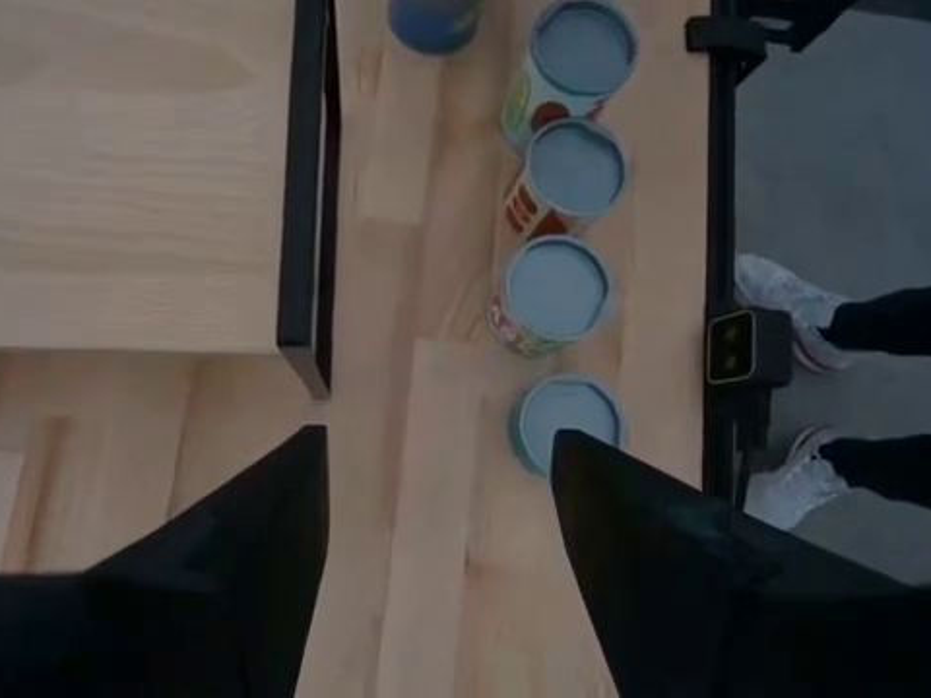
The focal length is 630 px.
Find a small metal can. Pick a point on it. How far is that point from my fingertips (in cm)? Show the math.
Where the fingertips would meet: at (454, 465), depth ≈ 11.0 cm
Small metal can: at (567, 190), depth ≈ 38.4 cm
Ahead = object depth − fingertip depth = 38.4 − 11.0 = 27.4 cm
Right of the fingertips ≈ 9.5 cm
Down from the fingertips ≈ -12.0 cm
Distance = √(ahead² + right² + down²) = √(27.4² + 9.5² + (-12.0)²) = 31.4 cm
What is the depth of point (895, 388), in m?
1.300
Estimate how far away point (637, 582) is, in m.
0.078
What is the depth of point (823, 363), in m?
1.260
